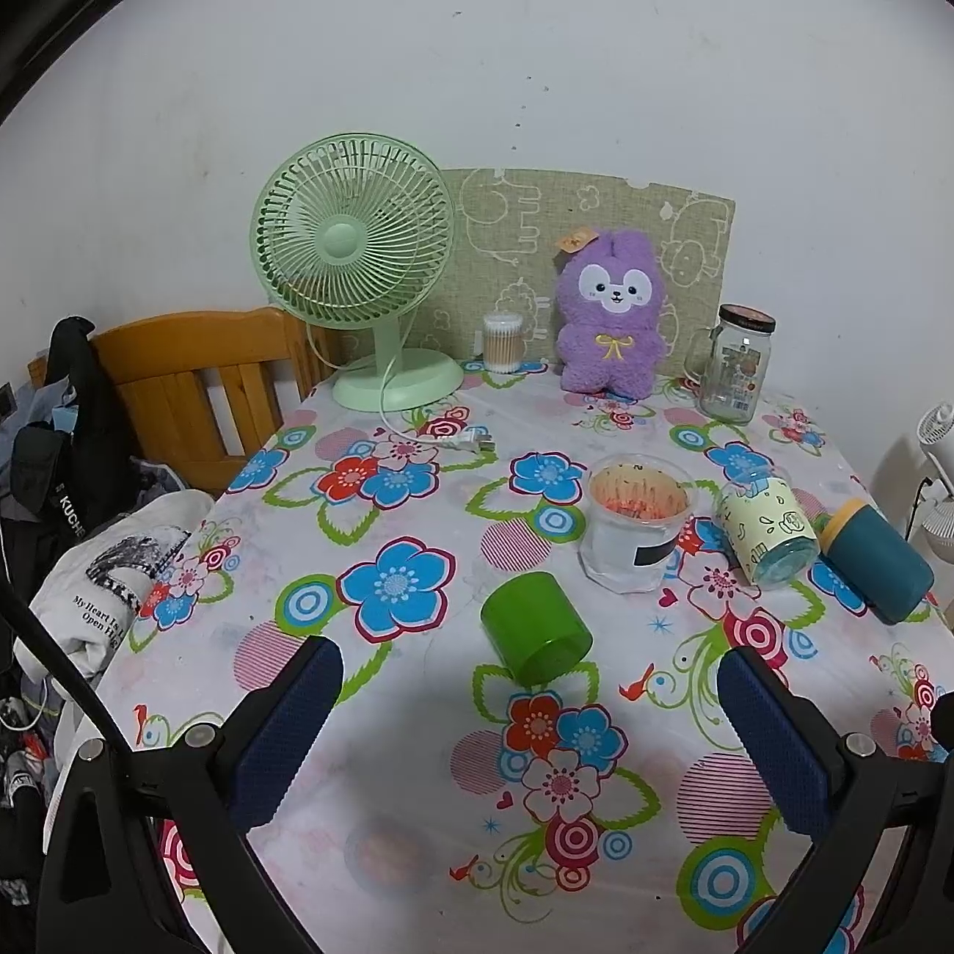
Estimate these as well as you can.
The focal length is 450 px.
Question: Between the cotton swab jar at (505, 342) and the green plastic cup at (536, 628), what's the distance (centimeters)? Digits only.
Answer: 45.7

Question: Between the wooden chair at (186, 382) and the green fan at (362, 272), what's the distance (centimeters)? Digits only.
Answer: 53.4

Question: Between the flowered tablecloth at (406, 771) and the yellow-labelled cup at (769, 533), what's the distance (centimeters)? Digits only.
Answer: 28.0

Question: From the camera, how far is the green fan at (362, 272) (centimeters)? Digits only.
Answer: 37.5

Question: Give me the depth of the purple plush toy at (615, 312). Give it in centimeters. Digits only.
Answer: 50.2

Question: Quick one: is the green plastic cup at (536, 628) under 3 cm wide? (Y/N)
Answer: N

